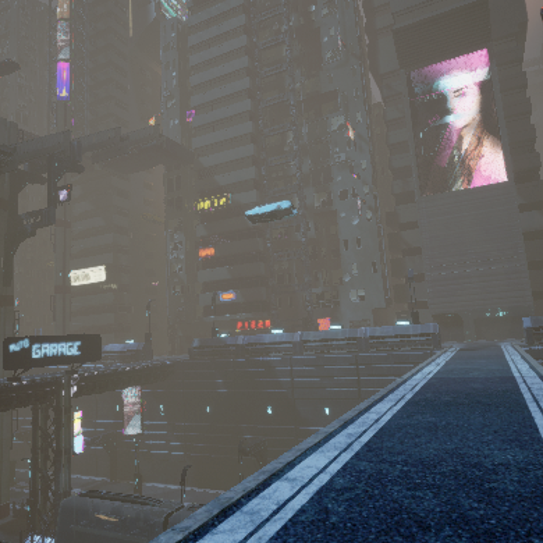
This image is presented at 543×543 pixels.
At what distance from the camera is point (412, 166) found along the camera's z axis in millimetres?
47864

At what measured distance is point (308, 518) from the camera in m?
4.88

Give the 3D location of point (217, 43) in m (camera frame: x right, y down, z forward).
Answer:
(-7.22, -30.81, 59.62)

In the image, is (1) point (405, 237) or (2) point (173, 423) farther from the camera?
(1) point (405, 237)

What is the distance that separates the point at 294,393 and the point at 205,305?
2066cm

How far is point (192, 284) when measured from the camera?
60.8 meters

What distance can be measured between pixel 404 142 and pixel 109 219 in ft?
143

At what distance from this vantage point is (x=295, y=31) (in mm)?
57578

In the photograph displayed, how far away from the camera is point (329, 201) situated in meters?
53.5

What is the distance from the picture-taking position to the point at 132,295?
69.3 m

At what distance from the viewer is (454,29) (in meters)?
45.8

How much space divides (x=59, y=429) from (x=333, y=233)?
124ft

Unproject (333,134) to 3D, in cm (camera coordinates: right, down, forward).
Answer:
(755, -1673, 5396)

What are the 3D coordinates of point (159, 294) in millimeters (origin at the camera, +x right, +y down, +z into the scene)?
(-18895, 3796, 75092)

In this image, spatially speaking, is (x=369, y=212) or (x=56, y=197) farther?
(x=369, y=212)

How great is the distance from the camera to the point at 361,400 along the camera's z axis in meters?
37.4

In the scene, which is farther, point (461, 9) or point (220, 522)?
point (461, 9)

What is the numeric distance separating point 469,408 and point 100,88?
78.3 metres

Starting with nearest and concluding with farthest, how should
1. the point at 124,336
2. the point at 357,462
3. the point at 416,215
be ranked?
1. the point at 357,462
2. the point at 416,215
3. the point at 124,336

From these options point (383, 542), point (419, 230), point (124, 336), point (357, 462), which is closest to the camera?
point (383, 542)

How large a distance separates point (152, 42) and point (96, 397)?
60.1 meters

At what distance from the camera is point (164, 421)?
151 feet

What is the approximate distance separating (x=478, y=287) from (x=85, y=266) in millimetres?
54409
